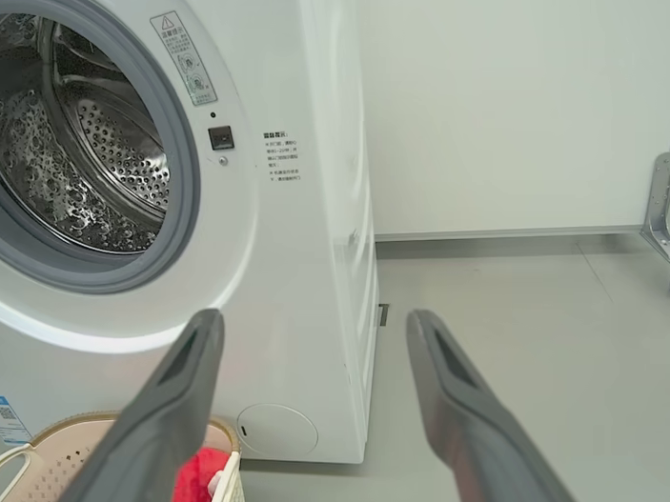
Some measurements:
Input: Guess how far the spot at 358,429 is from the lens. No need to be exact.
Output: 57 cm
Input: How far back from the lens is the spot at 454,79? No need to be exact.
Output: 95 cm
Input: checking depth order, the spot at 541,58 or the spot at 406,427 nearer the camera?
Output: the spot at 406,427
